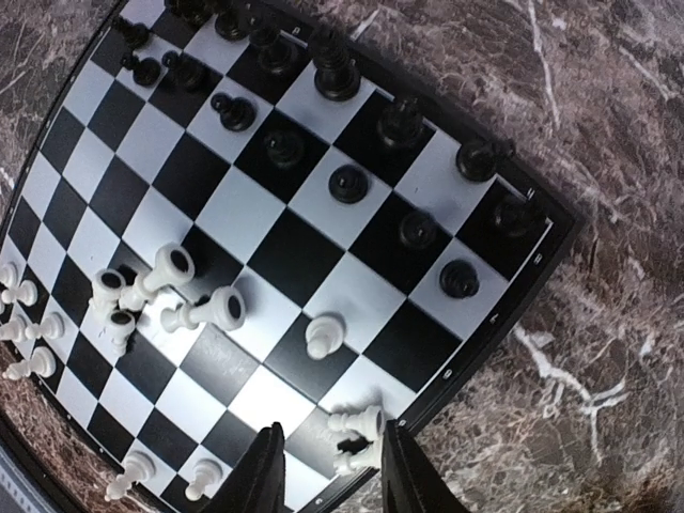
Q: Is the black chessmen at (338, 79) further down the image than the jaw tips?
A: No.
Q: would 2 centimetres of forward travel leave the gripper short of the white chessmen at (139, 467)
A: Yes.
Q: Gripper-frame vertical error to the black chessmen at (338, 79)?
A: 0.09 metres up.
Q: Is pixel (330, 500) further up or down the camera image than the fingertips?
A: Down.
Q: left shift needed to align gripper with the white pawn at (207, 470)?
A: Yes.
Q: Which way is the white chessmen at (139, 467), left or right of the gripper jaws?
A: Left.
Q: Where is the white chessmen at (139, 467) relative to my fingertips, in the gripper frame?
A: 0.11 metres to the left, then 0.09 metres down, then 0.04 metres forward.
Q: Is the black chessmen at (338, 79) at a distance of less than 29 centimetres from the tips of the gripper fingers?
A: Yes.
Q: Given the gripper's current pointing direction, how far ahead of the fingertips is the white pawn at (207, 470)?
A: 0.04 metres.
